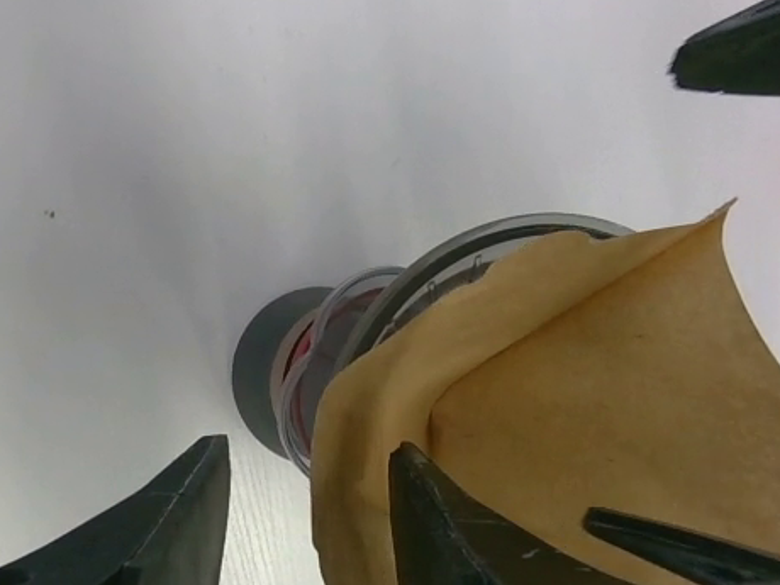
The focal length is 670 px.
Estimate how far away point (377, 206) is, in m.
0.35
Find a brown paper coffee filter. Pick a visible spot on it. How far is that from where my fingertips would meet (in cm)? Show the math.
Where the fingertips would meet: at (306, 458), depth ≈ 14.9 cm
Brown paper coffee filter: at (604, 372), depth ≈ 13.7 cm
Forward = object depth - fingertip depth = 13.7 - 14.9 = -1.2 cm
Right of the fingertips ≈ 6.2 cm
Down from the fingertips ≈ -1.9 cm
Straight-line distance = sqrt(forward^2 + right^2 + down^2) = sqrt((-1.2)^2 + 6.2^2 + (-1.9)^2) = 6.6 cm
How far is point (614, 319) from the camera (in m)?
0.13
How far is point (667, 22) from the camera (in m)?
0.37
